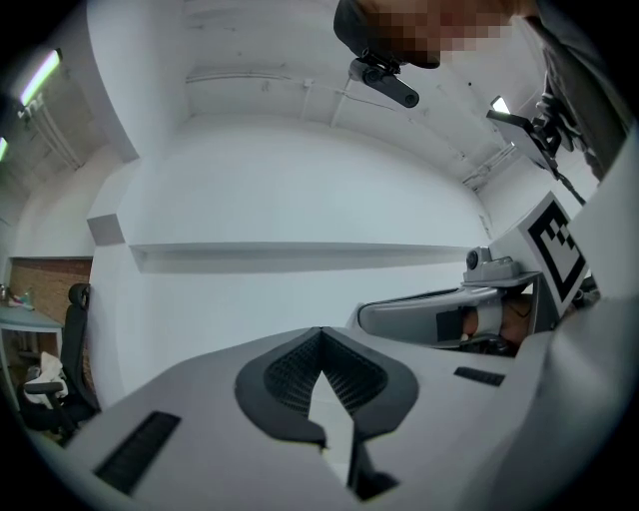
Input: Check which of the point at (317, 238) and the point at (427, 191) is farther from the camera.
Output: The point at (427, 191) is further away.
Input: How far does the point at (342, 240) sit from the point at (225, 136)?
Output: Best guess: 4.7 ft.
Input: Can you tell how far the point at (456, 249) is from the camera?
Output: I'd say 5.0 ft.
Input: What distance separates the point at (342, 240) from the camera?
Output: I'd say 3.3 ft.
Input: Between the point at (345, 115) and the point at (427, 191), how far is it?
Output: Best guess: 4.6 ft.
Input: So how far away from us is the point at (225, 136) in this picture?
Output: Its depth is about 3.4 ft.
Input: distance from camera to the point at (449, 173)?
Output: It's roughly 7.4 ft from the lens.
